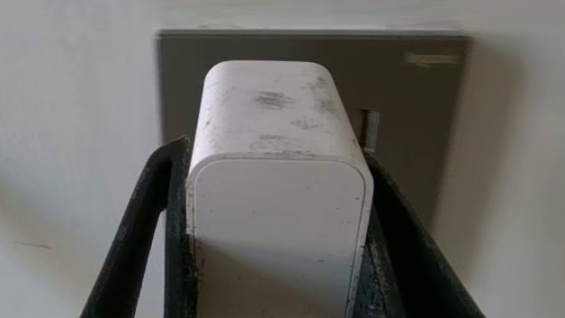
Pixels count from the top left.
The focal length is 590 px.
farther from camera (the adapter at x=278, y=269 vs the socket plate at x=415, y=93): socket plate
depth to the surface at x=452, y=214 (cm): 19.2
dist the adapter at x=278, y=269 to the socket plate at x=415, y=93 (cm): 8.8
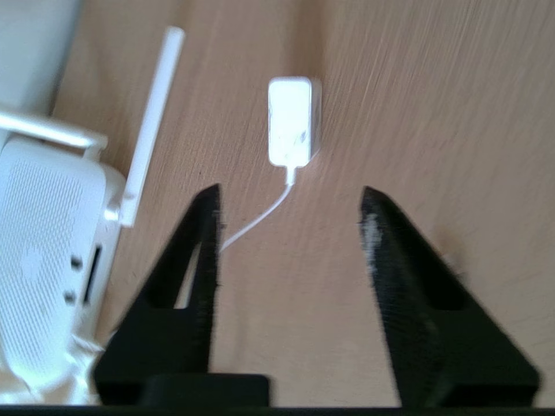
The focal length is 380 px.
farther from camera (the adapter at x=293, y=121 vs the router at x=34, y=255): router
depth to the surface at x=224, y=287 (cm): 29.2
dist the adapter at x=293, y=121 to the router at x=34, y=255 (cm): 24.0
